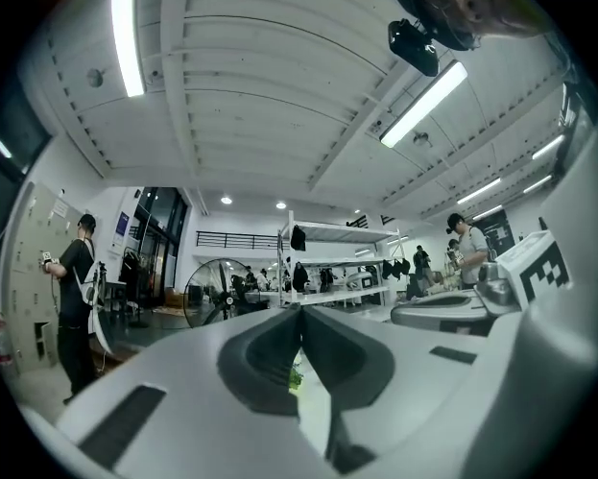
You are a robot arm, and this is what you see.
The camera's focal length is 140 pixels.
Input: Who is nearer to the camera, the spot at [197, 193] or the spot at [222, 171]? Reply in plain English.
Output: Going with the spot at [222, 171].
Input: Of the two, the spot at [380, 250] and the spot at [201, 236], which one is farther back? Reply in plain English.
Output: Probably the spot at [201, 236].
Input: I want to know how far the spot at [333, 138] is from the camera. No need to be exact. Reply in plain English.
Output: The spot at [333, 138] sits about 1.6 m away.
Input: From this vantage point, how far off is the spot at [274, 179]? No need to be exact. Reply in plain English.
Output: Close to 2.3 m.
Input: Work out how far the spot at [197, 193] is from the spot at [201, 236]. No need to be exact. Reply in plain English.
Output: Roughly 2.2 m.
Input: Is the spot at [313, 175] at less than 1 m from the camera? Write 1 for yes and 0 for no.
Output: 0
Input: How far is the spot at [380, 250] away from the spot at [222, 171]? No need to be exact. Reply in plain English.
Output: About 3.1 m, straight-line.
